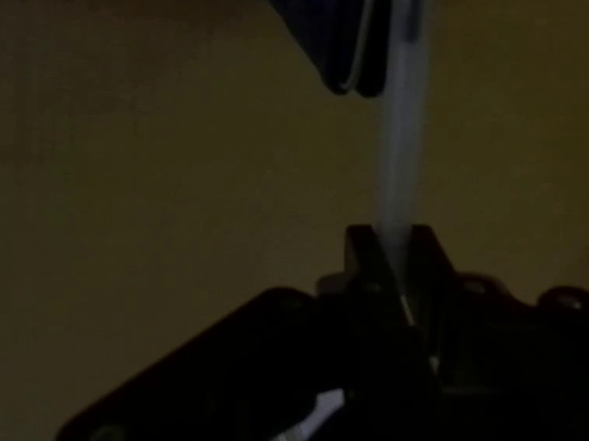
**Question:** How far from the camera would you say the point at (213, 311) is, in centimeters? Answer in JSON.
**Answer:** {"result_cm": 45.6}

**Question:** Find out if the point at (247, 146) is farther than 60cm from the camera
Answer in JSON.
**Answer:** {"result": false}

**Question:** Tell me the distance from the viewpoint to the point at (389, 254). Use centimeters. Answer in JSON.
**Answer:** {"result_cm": 16.0}

